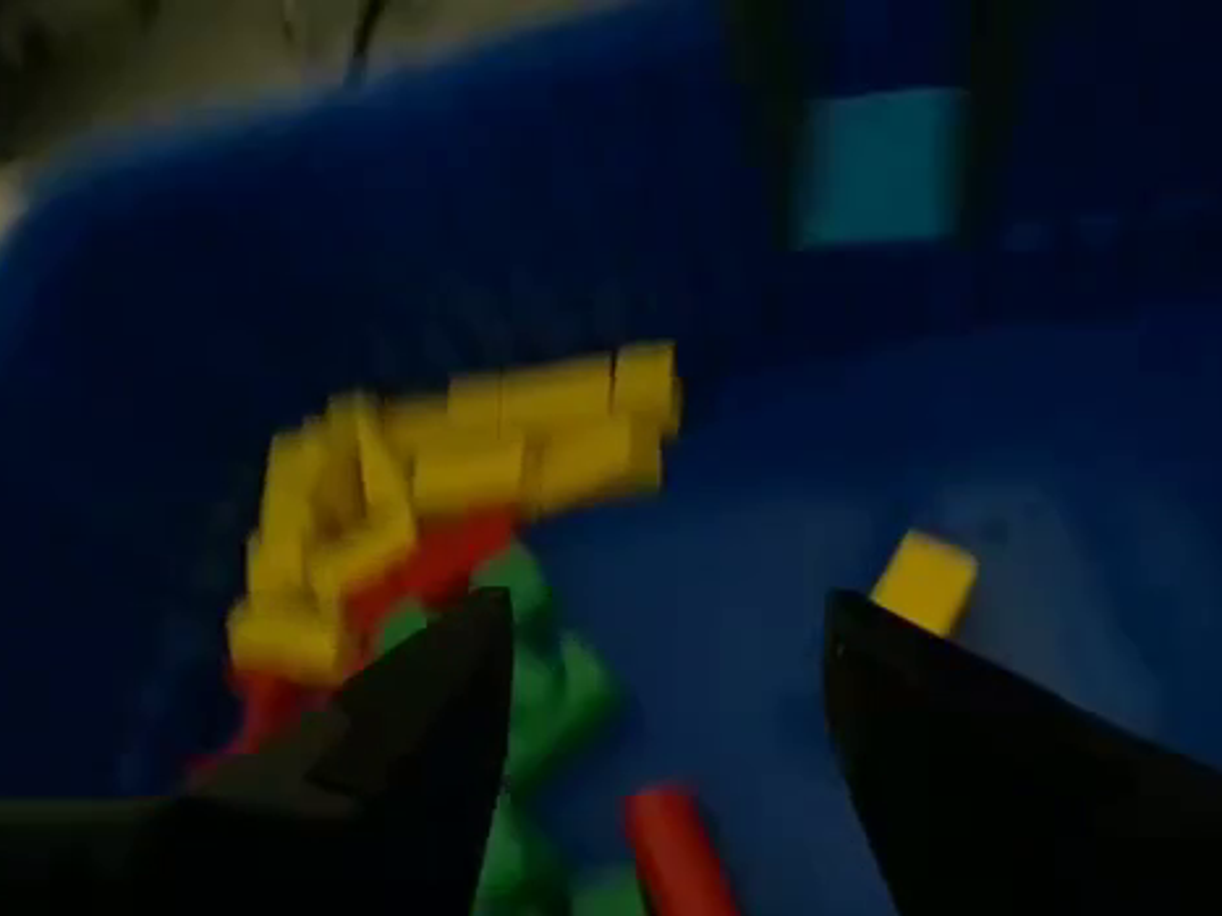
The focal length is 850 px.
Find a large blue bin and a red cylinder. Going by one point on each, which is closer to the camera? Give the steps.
Large blue bin: pixel (1102, 391), depth ≈ 38.8 cm
Red cylinder: pixel (679, 864), depth ≈ 31.6 cm
Comparison: 31.6 < 38.8
Closer: red cylinder
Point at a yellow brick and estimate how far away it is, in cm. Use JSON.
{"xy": [927, 577], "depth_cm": 33.8}
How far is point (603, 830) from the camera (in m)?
0.357
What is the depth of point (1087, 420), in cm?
38.4
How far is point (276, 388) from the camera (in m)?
0.460
